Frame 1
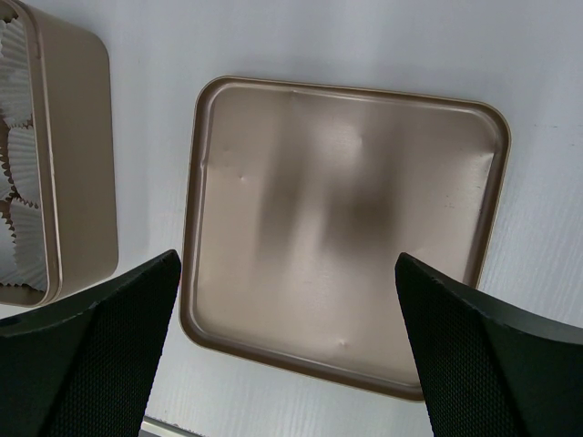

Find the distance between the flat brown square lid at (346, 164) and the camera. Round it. That's 9 inches.
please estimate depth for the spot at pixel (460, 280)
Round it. I'd estimate 8 inches.
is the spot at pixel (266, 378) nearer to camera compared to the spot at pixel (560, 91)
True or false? false
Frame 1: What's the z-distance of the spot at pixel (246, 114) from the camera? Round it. Its depth is about 9 inches.
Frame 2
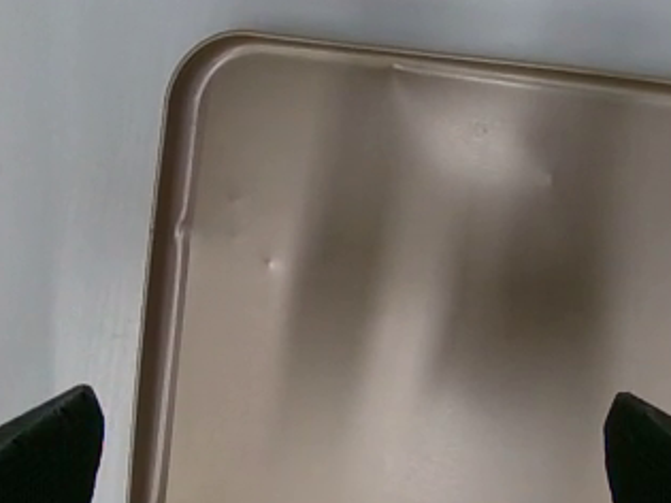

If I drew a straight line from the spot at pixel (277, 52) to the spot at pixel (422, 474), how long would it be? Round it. About 5 inches apart.
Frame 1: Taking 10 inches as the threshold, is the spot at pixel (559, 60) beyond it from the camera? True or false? false
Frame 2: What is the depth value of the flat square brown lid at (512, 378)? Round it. I'd say 9 inches.
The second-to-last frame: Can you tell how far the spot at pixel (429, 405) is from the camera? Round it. 4 inches from the camera.
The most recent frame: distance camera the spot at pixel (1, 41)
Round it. Roughly 10 inches from the viewpoint.
